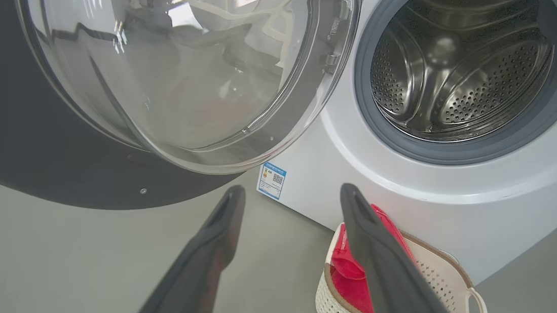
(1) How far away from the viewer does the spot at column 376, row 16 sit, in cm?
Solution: Roughly 40.5 centimeters
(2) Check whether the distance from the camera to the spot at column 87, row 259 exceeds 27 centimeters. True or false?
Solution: True
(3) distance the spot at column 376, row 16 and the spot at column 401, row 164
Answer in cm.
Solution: Roughly 28.9 centimeters
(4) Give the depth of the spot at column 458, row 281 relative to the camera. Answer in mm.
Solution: Roughly 492 millimeters
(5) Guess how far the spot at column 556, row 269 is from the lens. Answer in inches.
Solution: Roughly 28.0 inches
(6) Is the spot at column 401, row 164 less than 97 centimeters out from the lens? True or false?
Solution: True
